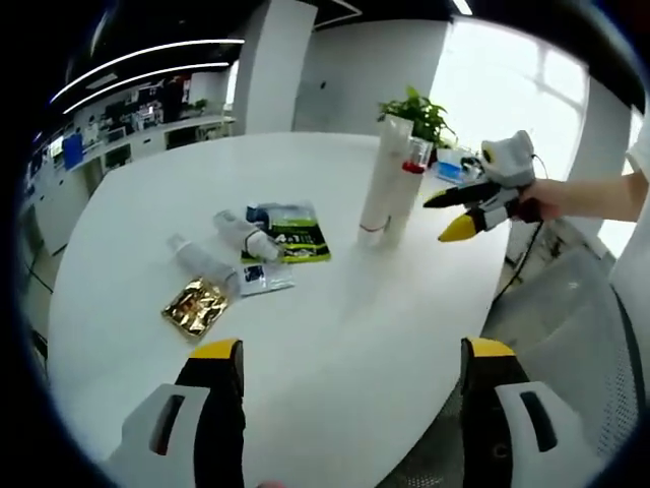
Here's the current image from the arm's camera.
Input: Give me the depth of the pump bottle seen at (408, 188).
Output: 287 millimeters.
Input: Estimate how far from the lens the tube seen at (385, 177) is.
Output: 251 millimeters.
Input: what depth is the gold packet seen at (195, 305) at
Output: 180 millimeters.
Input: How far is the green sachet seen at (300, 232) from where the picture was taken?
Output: 317 millimeters.
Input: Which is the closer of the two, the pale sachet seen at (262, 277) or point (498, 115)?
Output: The pale sachet seen at (262, 277).
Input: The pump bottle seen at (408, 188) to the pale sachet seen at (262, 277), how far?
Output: 226 millimeters.
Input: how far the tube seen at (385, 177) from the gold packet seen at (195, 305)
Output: 263 millimeters.
